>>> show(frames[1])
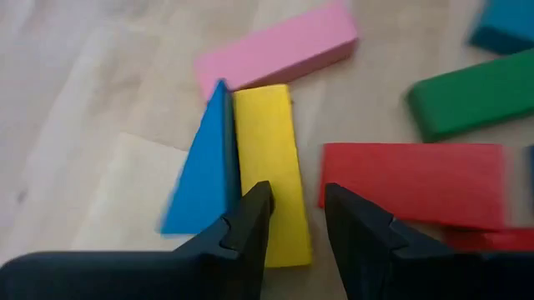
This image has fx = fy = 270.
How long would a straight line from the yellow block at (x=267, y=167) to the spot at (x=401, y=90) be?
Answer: About 73 millimetres.
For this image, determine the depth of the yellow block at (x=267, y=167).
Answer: About 109 millimetres.
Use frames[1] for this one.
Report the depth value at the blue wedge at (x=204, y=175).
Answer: About 97 millimetres.
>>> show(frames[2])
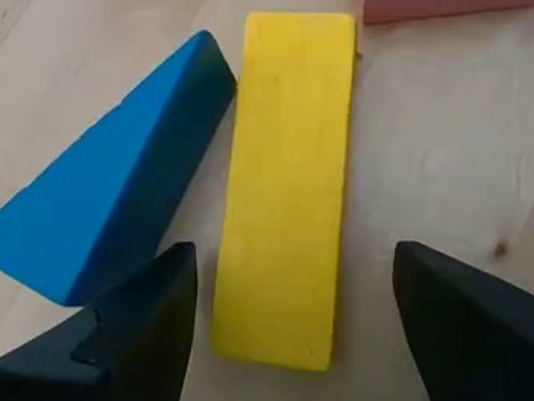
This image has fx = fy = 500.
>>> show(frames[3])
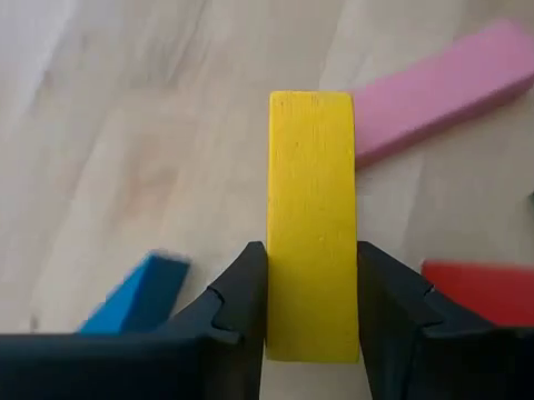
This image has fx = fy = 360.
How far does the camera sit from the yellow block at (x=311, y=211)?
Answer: About 98 millimetres.
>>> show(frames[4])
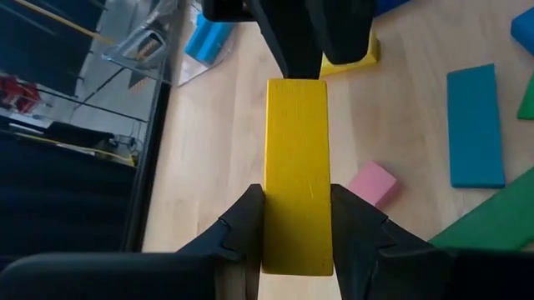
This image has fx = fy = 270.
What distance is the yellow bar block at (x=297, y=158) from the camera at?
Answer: About 99 millimetres.
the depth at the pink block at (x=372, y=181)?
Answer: About 182 millimetres.
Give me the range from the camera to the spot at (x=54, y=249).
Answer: About 1055 millimetres.
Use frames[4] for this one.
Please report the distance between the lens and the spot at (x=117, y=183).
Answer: About 1331 millimetres.
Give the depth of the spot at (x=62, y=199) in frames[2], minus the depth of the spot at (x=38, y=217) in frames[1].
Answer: -38 millimetres.
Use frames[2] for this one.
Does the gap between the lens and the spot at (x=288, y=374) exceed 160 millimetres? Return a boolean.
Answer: False
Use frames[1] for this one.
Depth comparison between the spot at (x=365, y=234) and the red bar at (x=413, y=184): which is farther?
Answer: The red bar at (x=413, y=184).
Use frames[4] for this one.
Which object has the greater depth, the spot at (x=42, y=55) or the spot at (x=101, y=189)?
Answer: The spot at (x=42, y=55).
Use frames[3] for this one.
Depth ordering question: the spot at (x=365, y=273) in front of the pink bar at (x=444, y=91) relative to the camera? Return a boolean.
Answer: True
